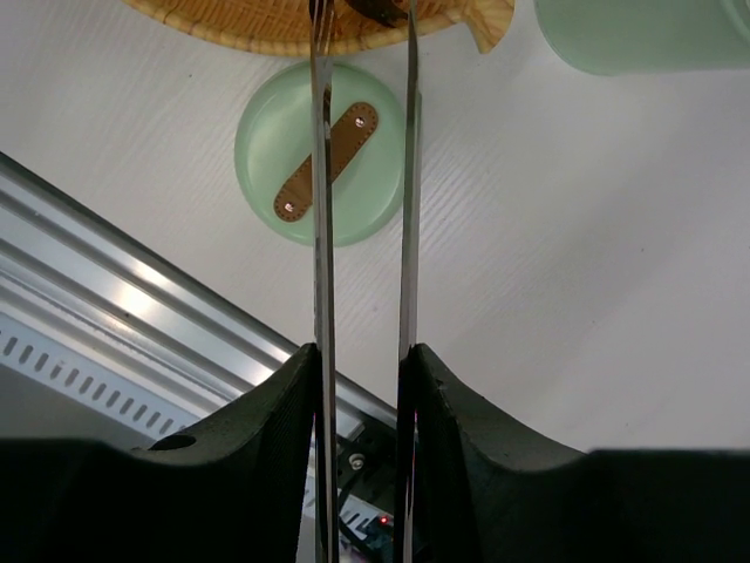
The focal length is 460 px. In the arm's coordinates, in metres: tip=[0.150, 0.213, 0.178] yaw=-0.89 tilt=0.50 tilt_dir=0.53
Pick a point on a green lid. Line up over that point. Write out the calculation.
Green lid: at (274, 131)
Where the gripper would land: (347, 231)
Offset right in the picture ≈ -0.040 m
Offset up in the picture ≈ 0.058 m
Picture right, in the arm's axes = (cos(yaw), sin(yaw)) = (cos(-0.89), sin(-0.89)) = (0.629, -0.777)
Picture up, in the arm's axes = (-sin(yaw), cos(yaw)) = (0.777, 0.629)
Move = offset right * picture right + offset up * picture up = -0.040 * (0.629, -0.777) + 0.058 * (0.777, 0.629) = (0.020, 0.068) m
Target = tip + move = (0.150, 0.213) + (0.020, 0.068) = (0.170, 0.281) m
Distance to move = sqrt(0.020^2 + 0.068^2) = 0.071 m
Lined up already (within 0.02 m)? 0.071 >= 0.02, so no
